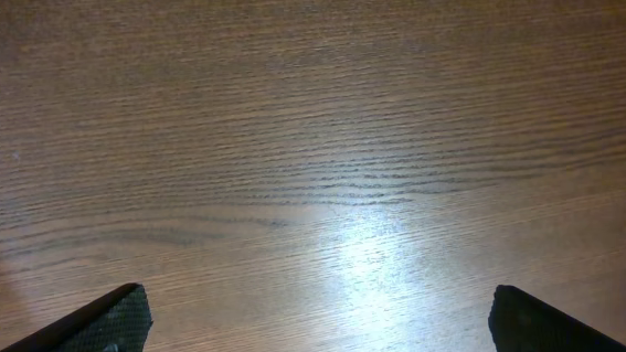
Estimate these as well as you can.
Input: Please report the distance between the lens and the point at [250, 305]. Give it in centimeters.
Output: Close to 22.3 cm.
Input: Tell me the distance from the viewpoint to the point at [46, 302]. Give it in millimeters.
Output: Roughly 195 mm from the viewpoint.
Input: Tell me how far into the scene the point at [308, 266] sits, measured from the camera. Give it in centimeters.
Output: Maybe 22.0 cm.
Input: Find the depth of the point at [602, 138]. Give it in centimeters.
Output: Approximately 22.5 cm.
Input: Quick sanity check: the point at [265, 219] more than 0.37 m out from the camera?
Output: No.
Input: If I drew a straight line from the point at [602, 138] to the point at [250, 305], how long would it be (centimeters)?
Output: Roughly 24.7 cm in a straight line.
